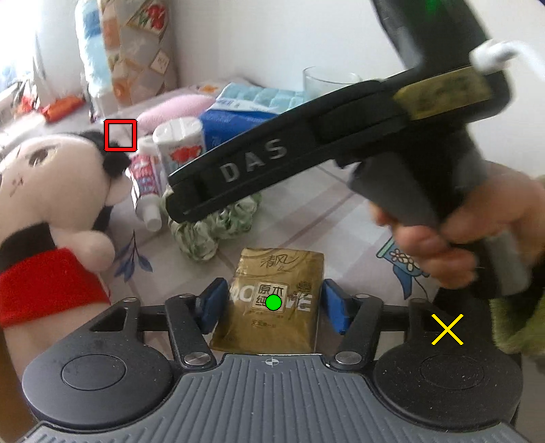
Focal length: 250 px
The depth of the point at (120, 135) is 31.1 cm.
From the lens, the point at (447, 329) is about 6.9 cm away.
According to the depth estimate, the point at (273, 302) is 12.0 cm from the camera.
